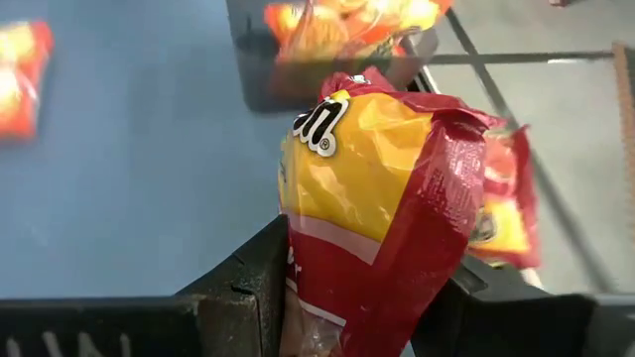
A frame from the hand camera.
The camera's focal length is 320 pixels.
### Would the gripper still be short of the packet at [25, 38] after advancing 40 centimeters in the direction it points?
no

### pointing at the packet at [25, 38]: required horizontal and vertical move
27.9 centimeters left / 7.2 centimeters up

